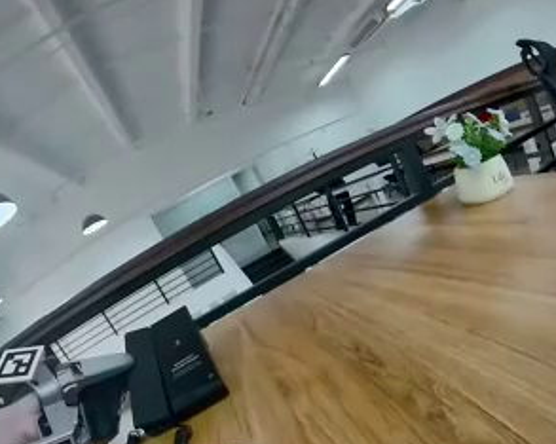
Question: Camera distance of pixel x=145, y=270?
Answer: I'd estimate 664 mm.

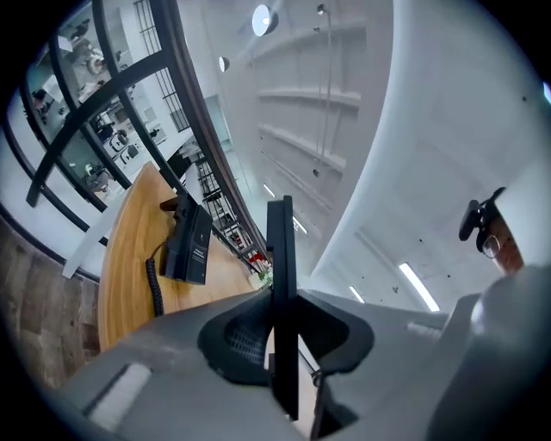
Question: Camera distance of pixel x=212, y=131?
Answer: I'd estimate 390 mm.

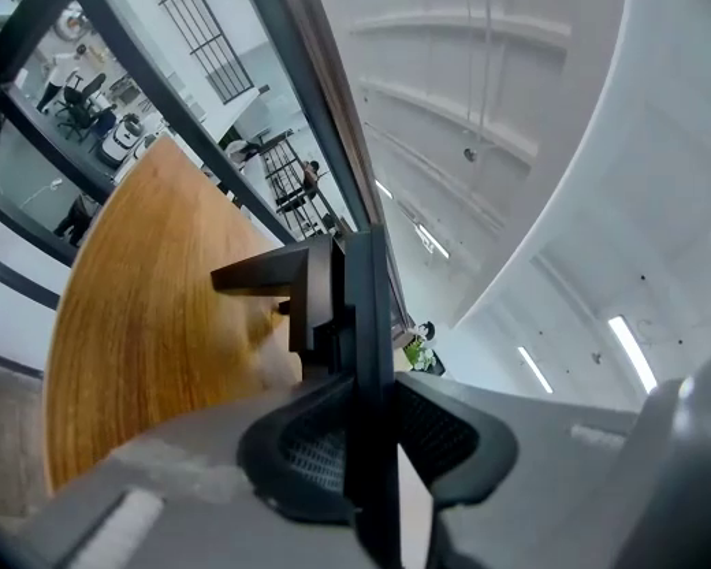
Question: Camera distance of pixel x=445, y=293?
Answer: I'd estimate 4809 mm.

